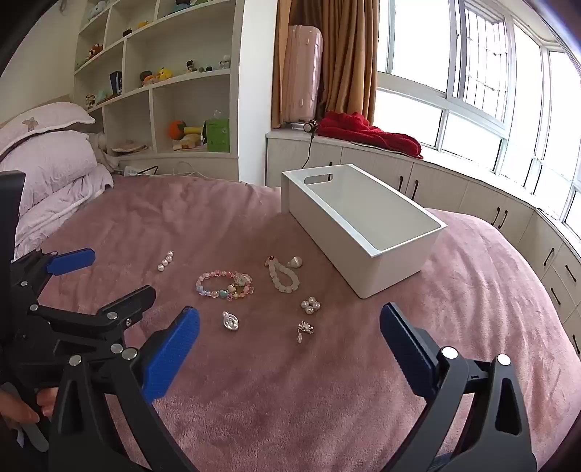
**Question:** From where this photo was taken, how far away is pixel column 396, row 293?
A. 13 cm
B. 32 cm
C. 20 cm
**Answer:** B

**Question:** What is the distance between pixel column 471, row 255 and pixel column 396, row 293, measured point to point?
A. 25 cm
B. 41 cm
**Answer:** A

**Question:** Looking at this photo, what's the depth of pixel column 151, row 157?
A. 21 cm
B. 75 cm
C. 32 cm
D. 49 cm
**Answer:** B

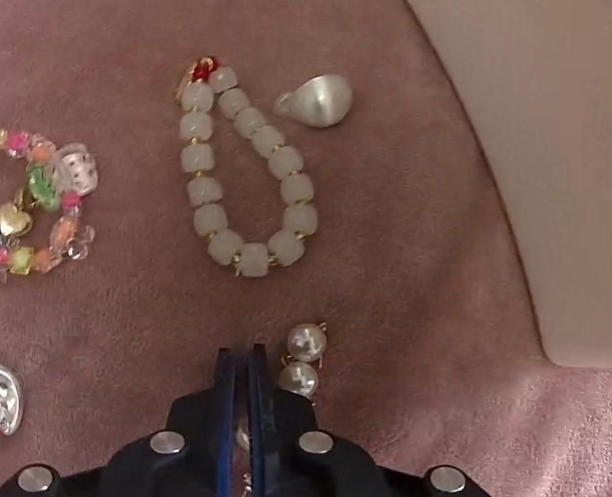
**Question:** From where this photo was taken, how far away is pixel column 203, row 405?
A. 2 cm
B. 4 cm
C. 9 cm
**Answer:** C

**Question:** What is the distance between pixel column 137, row 100 and pixel column 203, row 405, measured point to point?
A. 3 cm
B. 6 cm
C. 11 cm
**Answer:** C

**Question:** Looking at this photo, what's the depth of pixel column 72, row 200?
A. 12 cm
B. 23 cm
**Answer:** A

